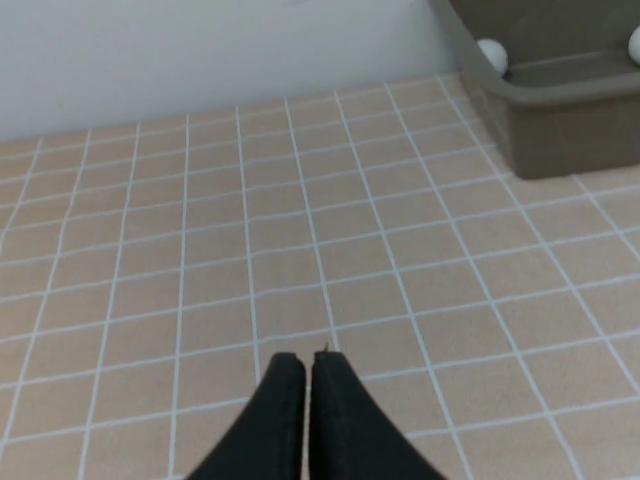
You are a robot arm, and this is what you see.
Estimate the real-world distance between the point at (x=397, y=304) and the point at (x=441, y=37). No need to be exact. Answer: 31 centimetres
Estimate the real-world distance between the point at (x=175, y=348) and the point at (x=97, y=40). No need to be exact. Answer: 31 centimetres
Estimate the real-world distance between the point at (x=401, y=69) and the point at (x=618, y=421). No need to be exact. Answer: 39 centimetres
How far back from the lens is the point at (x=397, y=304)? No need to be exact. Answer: 38 centimetres
